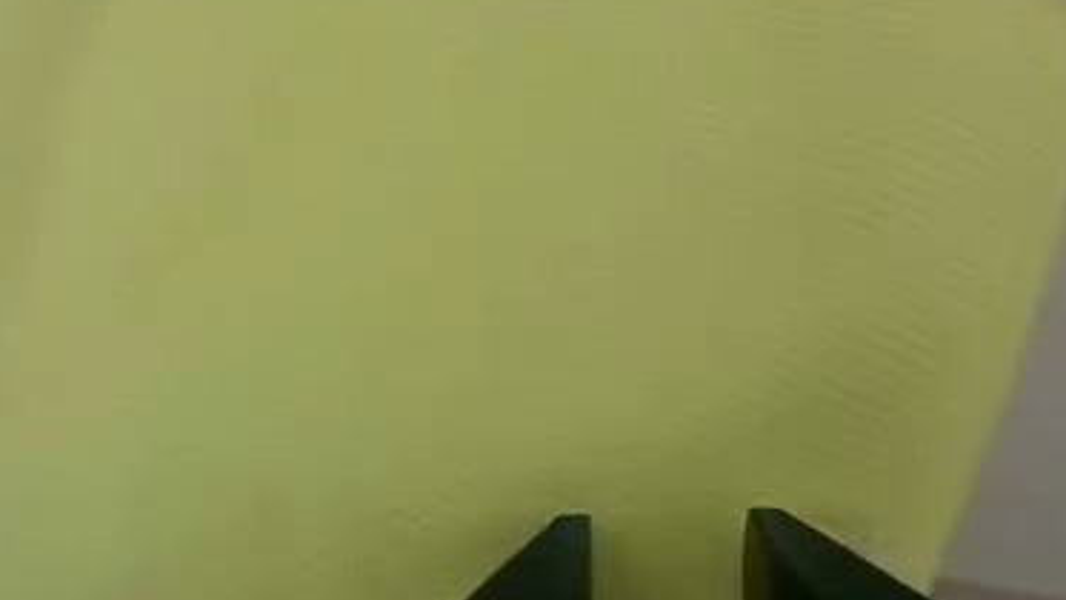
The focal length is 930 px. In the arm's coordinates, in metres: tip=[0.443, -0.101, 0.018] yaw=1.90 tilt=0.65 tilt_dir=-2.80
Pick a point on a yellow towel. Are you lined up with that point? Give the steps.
Yellow towel: at (287, 224)
Spot straight below the gripper: (657, 562)
Offset right in the image ≈ -0.052 m
Offset up in the image ≈ 0.047 m
Image right, in the arm's axes = (cos(yaw), sin(yaw)) = (cos(1.90), sin(1.90)) = (-0.323, 0.946)
Image up, in the arm's axes = (-sin(yaw), cos(yaw)) = (-0.946, -0.323)
Move = offset right * image right + offset up * image up = -0.052 * (-0.323, 0.946) + 0.047 * (-0.946, -0.323) = (-0.028, -0.064) m
Goal = tip + move = (0.443, -0.101) + (-0.028, -0.064) = (0.415, -0.165) m
Distance to move = sqrt((-0.028)^2 + (-0.064)^2) = 0.070 m
Lined up (within 0.02 m)? 0.070 >= 0.02, so no
